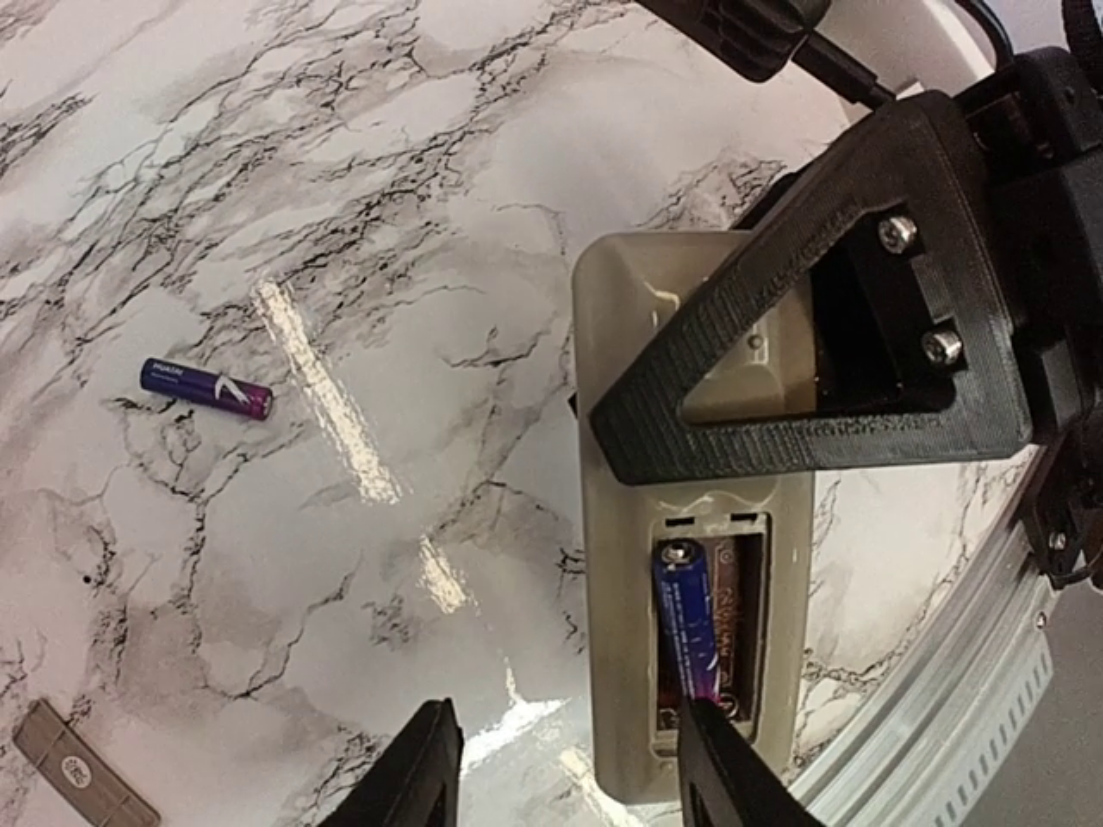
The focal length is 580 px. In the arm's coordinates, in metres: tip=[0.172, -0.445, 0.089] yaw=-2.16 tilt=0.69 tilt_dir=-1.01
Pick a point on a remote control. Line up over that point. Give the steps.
Remote control: pixel (607, 586)
Spot straight below the gripper: (487, 652)
Gap right in the picture ≈ 0.012 m
Gap up in the picture ≈ 0.025 m
Picture right, in the arm's axes = (cos(yaw), sin(yaw)) = (cos(-2.16), sin(-2.16)) = (-0.556, -0.831)
Picture up, in the arm's axes = (-sin(yaw), cos(yaw)) = (0.831, -0.556)
Move = gap right × picture right + gap up × picture up = 0.012 × (-0.556, -0.831) + 0.025 × (0.831, -0.556) = (0.014, -0.024) m
Target = tip + move = (0.172, -0.445) + (0.014, -0.024) = (0.186, -0.469) m
Distance to move = √(0.014² + (-0.024)²) = 0.028 m
Already lined up (within 0.02 m)? 0.028 ≥ 0.02, so no
